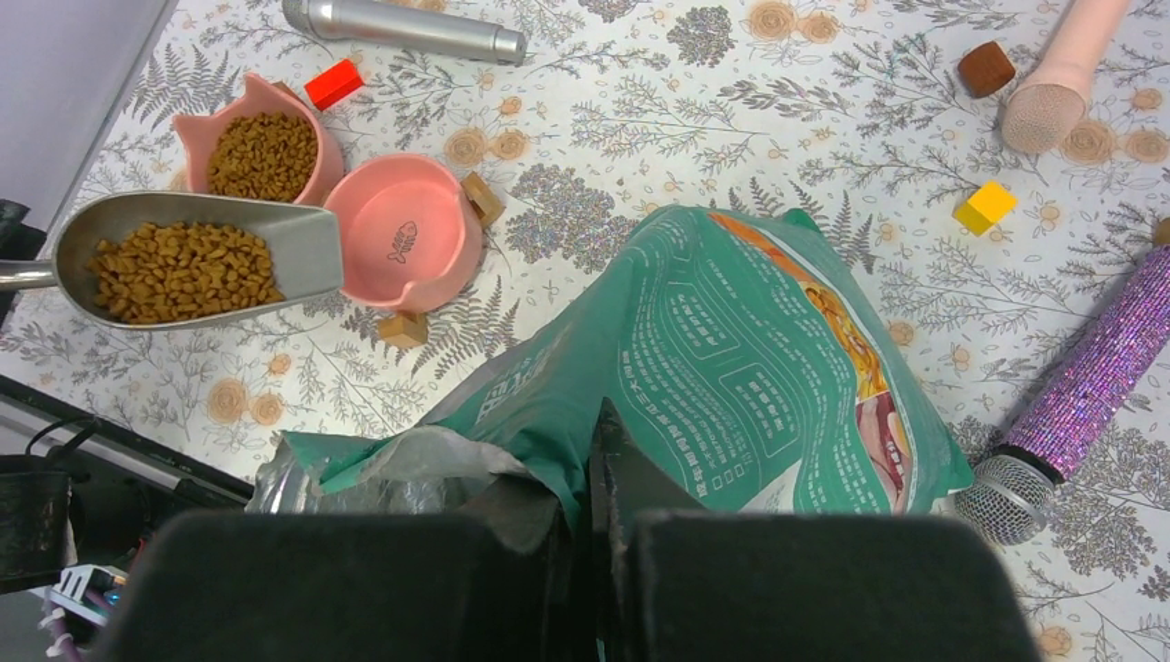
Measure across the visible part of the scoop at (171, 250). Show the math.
True size ≈ 7.8 cm
Edges: (171, 192), (171, 328)
Size in pixels = 328 - 192 = 136 px
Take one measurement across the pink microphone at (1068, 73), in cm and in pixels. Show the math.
True size ≈ 4.0 cm
Edges: (1044, 57), (1090, 88)
Size in pixels = √((1090 - 1044)² + (88 - 57)²) = 55 px
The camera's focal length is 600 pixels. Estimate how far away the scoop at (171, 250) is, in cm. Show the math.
Distance = focal length · true size / size in pixels = 600 · 7.8 / 136 = 34.4 cm
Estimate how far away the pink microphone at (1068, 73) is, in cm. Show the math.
Distance = focal length · true size / size in pixels = 600 · 4.0 / 55 = 43.6 cm
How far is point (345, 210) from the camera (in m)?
0.491
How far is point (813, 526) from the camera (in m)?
0.033
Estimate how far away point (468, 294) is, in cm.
50.1
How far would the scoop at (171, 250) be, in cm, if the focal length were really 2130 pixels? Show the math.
Distance = focal length · true size / size in pixels = 2130 · 7.8 / 136 = 122.2 cm
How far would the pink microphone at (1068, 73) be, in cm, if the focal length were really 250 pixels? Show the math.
Distance = focal length · true size / size in pixels = 250 · 4.0 / 55 = 18.2 cm
